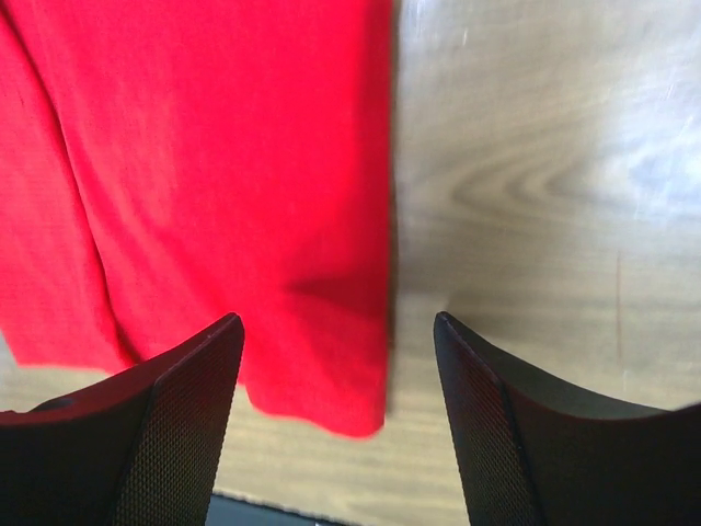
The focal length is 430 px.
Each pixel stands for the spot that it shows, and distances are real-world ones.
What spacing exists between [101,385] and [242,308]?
3.58 inches

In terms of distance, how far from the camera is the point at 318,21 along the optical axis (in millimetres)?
117

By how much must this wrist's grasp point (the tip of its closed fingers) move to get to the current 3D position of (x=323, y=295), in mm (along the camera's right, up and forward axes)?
(-5, 8, 14)

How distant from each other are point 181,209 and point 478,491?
0.452ft

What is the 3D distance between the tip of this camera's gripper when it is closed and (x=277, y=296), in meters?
0.03

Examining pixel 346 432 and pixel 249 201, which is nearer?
pixel 249 201

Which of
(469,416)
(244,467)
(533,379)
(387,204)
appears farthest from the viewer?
(244,467)

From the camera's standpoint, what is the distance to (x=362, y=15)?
112 mm

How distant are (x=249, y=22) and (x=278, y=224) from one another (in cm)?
6.3

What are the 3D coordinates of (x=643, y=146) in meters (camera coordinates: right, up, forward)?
(0.074, 0.030, 0.108)

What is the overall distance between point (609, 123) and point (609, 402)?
72 mm

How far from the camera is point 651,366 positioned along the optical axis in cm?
13.6

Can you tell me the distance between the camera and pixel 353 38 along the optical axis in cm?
11.6

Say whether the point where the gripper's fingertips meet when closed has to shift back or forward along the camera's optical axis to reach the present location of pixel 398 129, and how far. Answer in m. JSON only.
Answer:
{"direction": "back", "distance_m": 0.023}

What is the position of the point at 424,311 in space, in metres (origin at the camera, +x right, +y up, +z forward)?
(0.025, -0.017, 0.155)

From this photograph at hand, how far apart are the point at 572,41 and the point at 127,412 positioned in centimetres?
12.5

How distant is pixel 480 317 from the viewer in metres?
0.15

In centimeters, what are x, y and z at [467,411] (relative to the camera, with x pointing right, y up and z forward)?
(2.9, -3.7, 11.0)

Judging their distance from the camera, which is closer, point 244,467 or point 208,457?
point 208,457

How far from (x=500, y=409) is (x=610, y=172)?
72 mm

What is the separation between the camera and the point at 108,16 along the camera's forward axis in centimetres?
13.6

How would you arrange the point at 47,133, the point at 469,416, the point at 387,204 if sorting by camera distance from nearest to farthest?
the point at 469,416
the point at 387,204
the point at 47,133

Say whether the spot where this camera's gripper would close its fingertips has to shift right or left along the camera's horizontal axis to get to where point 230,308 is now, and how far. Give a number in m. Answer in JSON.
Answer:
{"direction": "left", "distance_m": 0.046}

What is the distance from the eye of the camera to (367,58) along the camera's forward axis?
117mm

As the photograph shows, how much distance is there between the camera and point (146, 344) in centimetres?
20.6

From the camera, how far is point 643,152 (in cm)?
10.8
